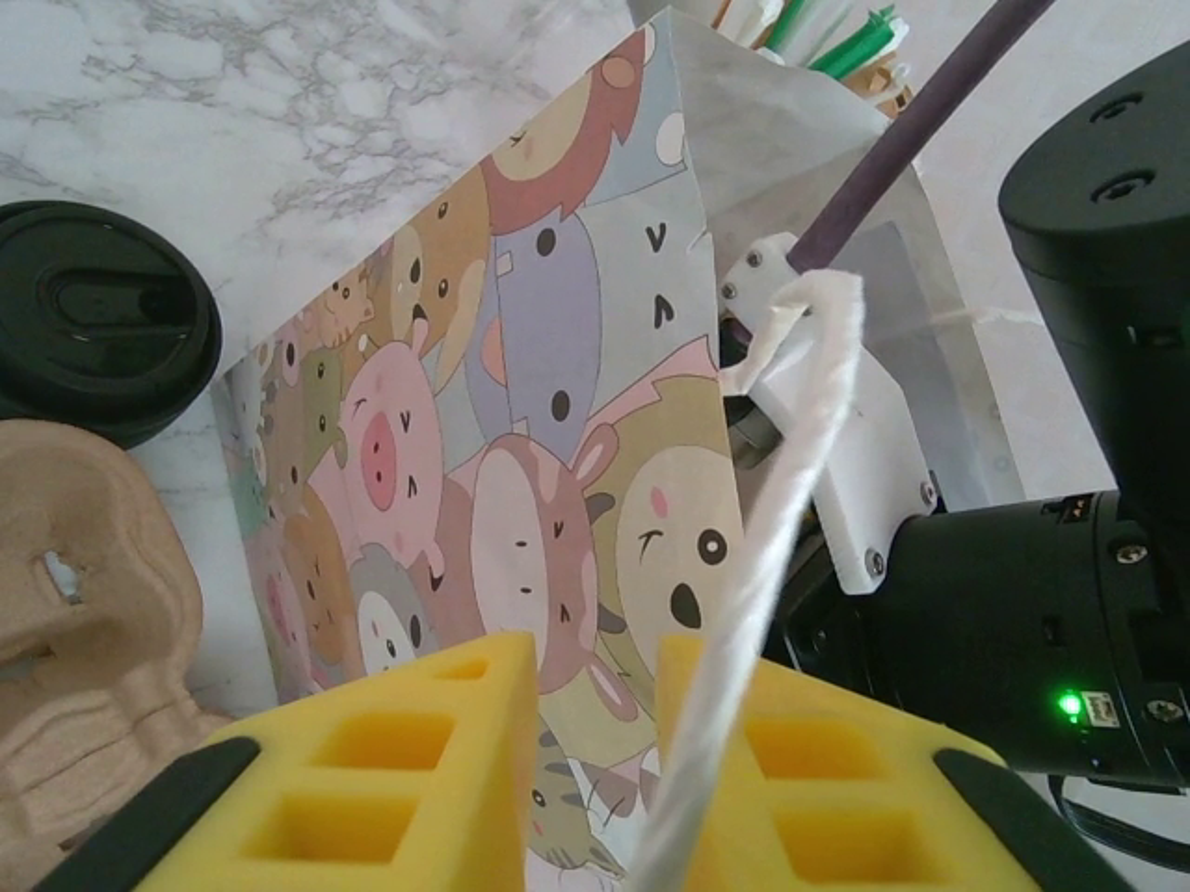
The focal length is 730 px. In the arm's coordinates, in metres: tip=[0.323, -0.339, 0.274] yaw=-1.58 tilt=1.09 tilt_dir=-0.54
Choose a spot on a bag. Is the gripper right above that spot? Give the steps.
Bag: at (476, 445)
Where the gripper would land: (151, 686)
Error right in the image ~ 0.025 m
Error up in the image ~ 0.055 m
Image right, in the arm's axes = (cos(yaw), sin(yaw)) = (cos(-1.58), sin(-1.58)) = (-0.009, -1.000)
Image up, in the arm's axes = (-sin(yaw), cos(yaw)) = (1.000, -0.009)
Move = error right * image right + error up * image up = 0.025 * (-0.009, -1.000) + 0.055 * (1.000, -0.009) = (0.055, -0.025) m
Target = tip + move = (0.323, -0.339) + (0.055, -0.025) = (0.378, -0.364) m
Length of the move = sqrt(0.055**2 + (-0.025)**2) = 0.060 m
Lined up (within 0.02 m)? 0.060 >= 0.02, so no
